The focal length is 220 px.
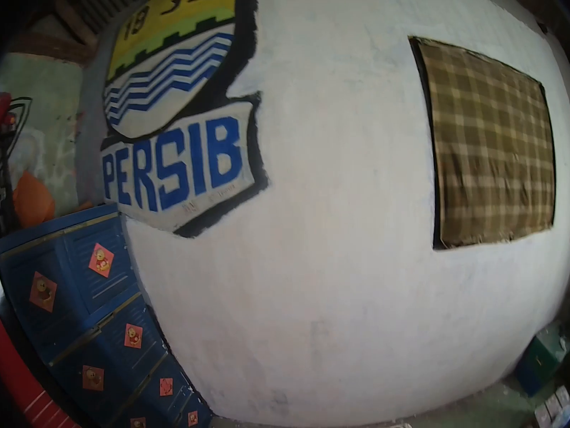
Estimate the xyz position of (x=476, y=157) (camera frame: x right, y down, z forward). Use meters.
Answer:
(0.685, -0.213, 0.548)

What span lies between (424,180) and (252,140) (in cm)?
58.0

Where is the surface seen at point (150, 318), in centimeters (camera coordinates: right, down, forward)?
(-70.3, 52.6, 87.9)

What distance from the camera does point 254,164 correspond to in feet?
2.275

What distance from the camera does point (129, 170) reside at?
31.74 inches

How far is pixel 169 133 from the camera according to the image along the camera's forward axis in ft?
2.414

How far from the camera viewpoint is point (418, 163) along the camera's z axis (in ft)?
1.972

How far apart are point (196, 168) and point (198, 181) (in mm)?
51

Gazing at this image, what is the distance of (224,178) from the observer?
0.723 meters

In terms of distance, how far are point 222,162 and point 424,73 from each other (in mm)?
775

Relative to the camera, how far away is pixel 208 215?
754 millimetres

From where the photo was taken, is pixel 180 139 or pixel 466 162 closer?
pixel 466 162

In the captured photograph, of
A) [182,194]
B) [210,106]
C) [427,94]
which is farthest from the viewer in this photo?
[182,194]

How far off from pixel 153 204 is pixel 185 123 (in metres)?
0.357

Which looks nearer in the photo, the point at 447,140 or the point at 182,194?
the point at 447,140

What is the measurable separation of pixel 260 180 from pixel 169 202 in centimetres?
39.3

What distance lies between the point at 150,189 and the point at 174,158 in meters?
0.182

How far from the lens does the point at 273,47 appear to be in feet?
1.966

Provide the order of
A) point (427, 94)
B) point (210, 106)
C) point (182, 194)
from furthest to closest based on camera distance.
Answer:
point (182, 194)
point (210, 106)
point (427, 94)

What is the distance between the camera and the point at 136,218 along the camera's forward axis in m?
0.832

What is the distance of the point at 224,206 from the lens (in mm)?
735

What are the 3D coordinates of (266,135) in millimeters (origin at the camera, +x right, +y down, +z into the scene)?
(-61, -252, 669)

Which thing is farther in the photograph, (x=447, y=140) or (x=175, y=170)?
(x=175, y=170)
